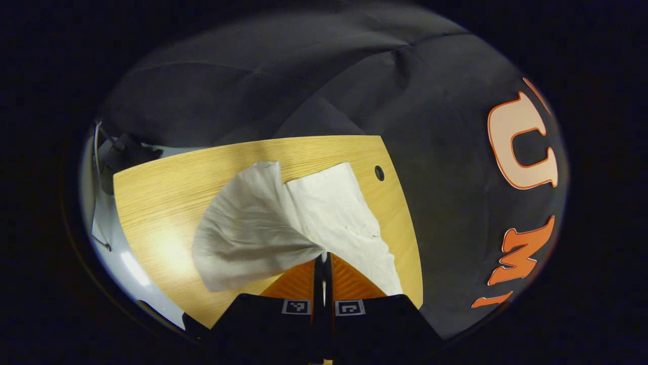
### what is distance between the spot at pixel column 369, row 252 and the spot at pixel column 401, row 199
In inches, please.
approx. 12.5 inches

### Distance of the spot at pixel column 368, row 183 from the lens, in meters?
approx. 0.488 meters

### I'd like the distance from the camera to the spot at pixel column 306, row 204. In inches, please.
approx. 12.4 inches

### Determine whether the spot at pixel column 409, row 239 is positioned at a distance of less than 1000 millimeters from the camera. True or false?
true

